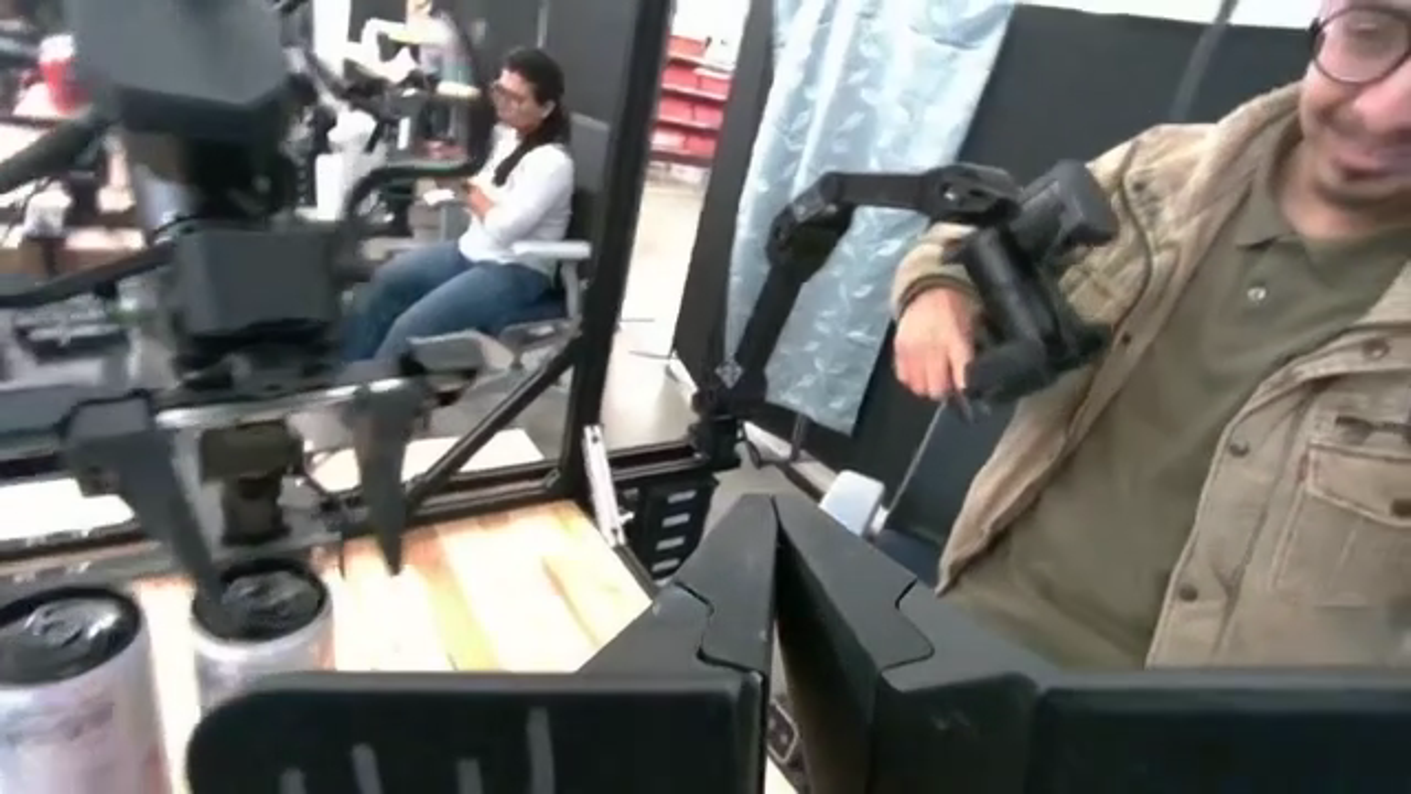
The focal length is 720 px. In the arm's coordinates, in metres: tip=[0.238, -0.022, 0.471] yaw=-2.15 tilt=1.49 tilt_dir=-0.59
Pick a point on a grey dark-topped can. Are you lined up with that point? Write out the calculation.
Grey dark-topped can: at (261, 636)
Spot straight below the gripper: below the image
Gap right in the image: about -0.176 m
Gap up in the image: about 0.143 m
Image right, in the arm's axes = (cos(yaw), sin(yaw)) = (cos(-2.15), sin(-2.15)) = (-0.547, -0.837)
Image up, in the arm's axes = (-sin(yaw), cos(yaw)) = (0.837, -0.547)
Move = gap right * image right + gap up * image up = -0.176 * (-0.547, -0.837) + 0.143 * (0.837, -0.547) = (0.216, 0.069) m
Goal = tip + move = (0.238, -0.022) + (0.216, 0.069) = (0.454, 0.047) m
Distance to move = sqrt(0.216^2 + 0.069^2) = 0.227 m
Lined up (within 0.02 m)? 0.227 >= 0.02, so no
